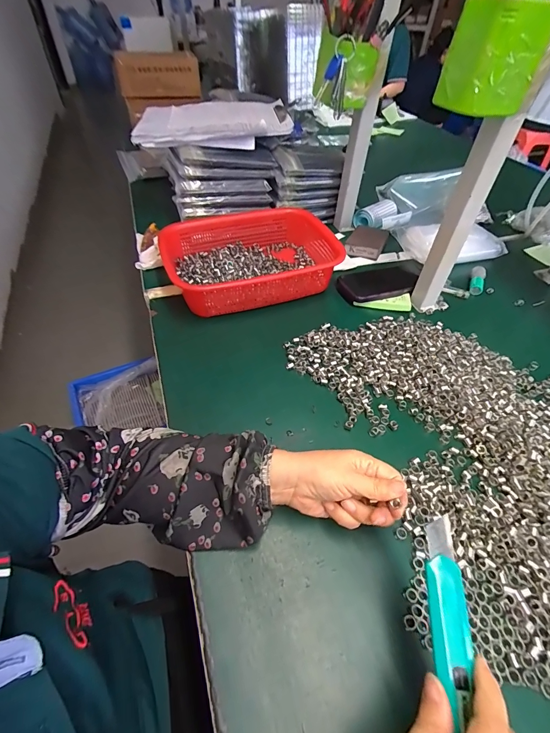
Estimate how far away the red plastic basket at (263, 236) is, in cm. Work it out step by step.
Edge pixels: (166, 275), (343, 245)
Real size ~ 31.2 cm
Size in pixels = sqrt((343 - 166)**2 + (275 - 245)**2) = 180 px
Focal length ~ 340 px
Distance from the camera = focal length * real size / size in pixels = 340 * 31.2 / 180 = 58.9 cm
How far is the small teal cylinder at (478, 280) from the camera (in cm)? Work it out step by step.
Edge pixels: (480, 265), (474, 296)
Real size ~ 5.6 cm
Size in pixels = sqrt((480 - 474)**2 + (296 - 265)**2) = 32 px
Distance from the camera = focal length * real size / size in pixels = 340 * 5.6 / 32 = 59.5 cm
